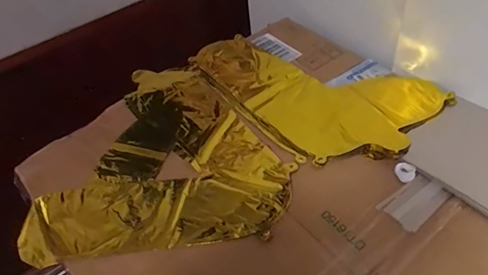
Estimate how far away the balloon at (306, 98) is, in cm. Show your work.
Edge pixels: (189, 58), (433, 117)
Physical span ~ 42.0 cm
Span in the image = sqrt((433 - 189)**2 + (117 - 58)**2) = 251 px
Focal length ~ 400 px
Distance = focal length * physical span / span in the image = 400 * 42.0 / 251 = 66.9 cm
